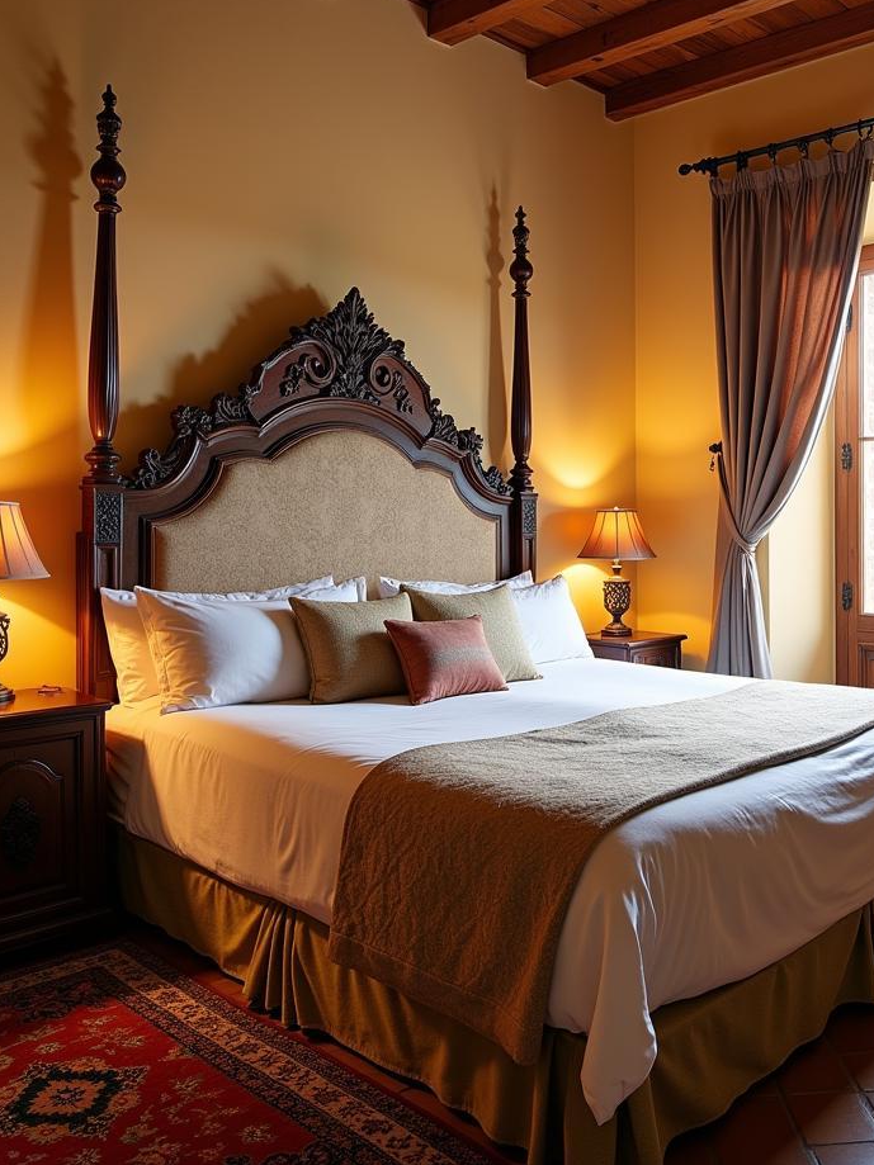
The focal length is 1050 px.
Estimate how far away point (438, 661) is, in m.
3.369
